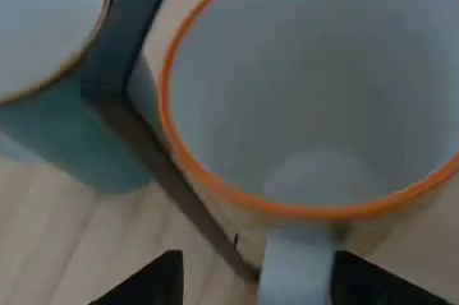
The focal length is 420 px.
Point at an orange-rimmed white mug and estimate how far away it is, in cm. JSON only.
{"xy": [333, 84], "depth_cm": 13.0}
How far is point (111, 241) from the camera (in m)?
0.267
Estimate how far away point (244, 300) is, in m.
0.234
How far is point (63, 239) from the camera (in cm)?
27.5
